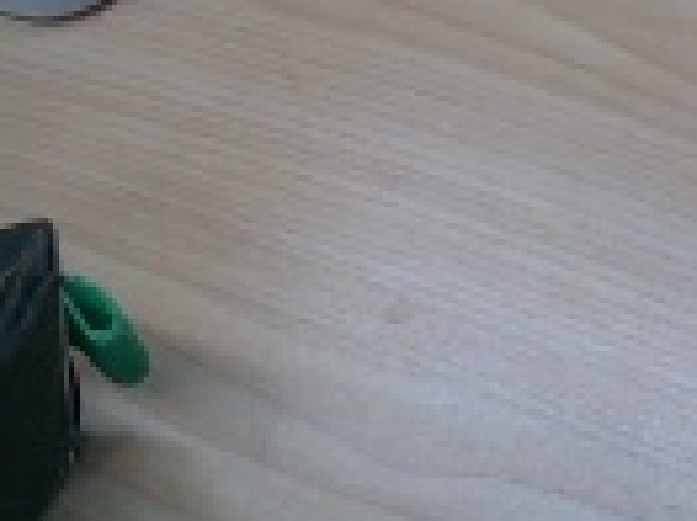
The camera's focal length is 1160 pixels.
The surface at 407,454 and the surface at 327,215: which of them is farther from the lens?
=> surface at 327,215
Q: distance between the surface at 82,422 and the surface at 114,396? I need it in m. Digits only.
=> 0.008
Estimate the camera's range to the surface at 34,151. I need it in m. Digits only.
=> 0.261
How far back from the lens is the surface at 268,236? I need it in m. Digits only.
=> 0.237
